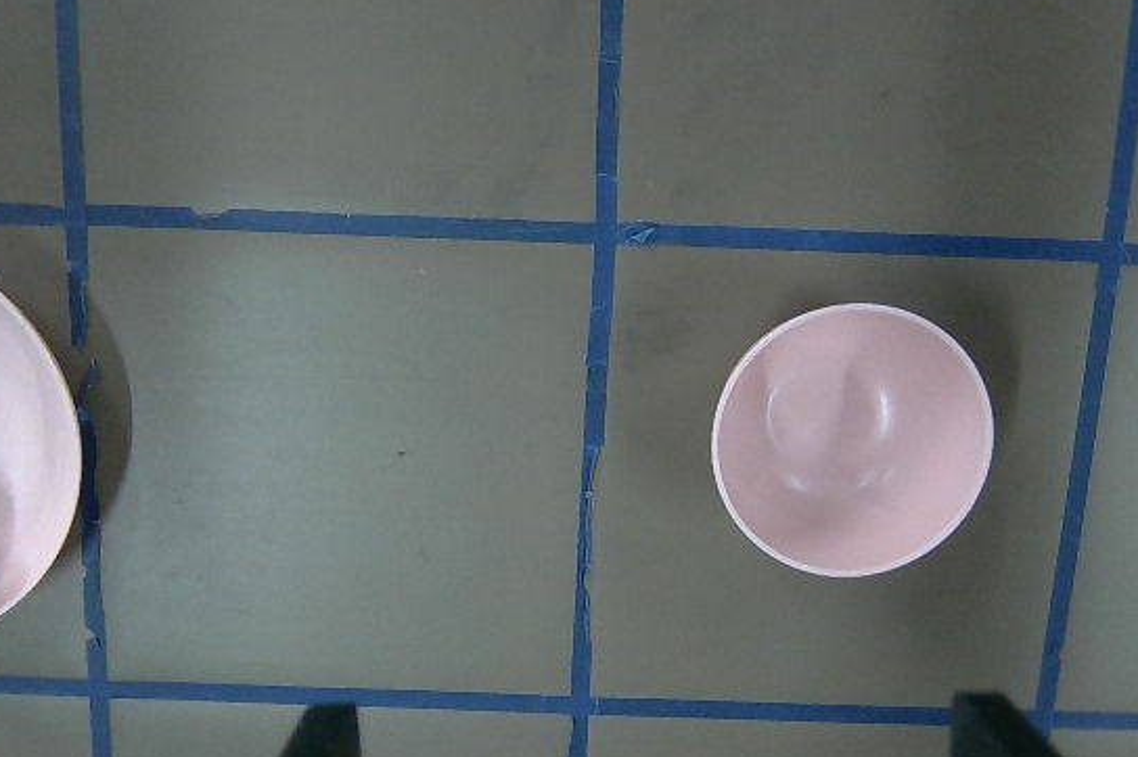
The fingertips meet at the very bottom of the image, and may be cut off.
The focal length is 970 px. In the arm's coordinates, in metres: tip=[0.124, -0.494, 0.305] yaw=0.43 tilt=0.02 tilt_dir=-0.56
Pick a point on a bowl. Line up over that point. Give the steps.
Bowl: pixel (856, 440)
Where the gripper would land: (600, 415)
Error right in the image ≈ 0.122 m
Error up in the image ≈ -0.015 m
Image right, in the arm's axes = (cos(yaw), sin(yaw)) = (cos(0.43), sin(0.43)) = (0.909, 0.417)
Image up, in the arm's axes = (-sin(yaw), cos(yaw)) = (-0.417, 0.909)
Move = error right * image right + error up * image up = 0.122 * (0.909, 0.417) + (-0.015) * (-0.417, 0.909) = (0.117, 0.037) m
Goal = tip + move = (0.124, -0.494) + (0.117, 0.037) = (0.241, -0.457) m
Length of the move = sqrt(0.117^2 + 0.037^2) = 0.123 m
Lined up before the move (within 0.02 m)? 0.123 >= 0.02, so no
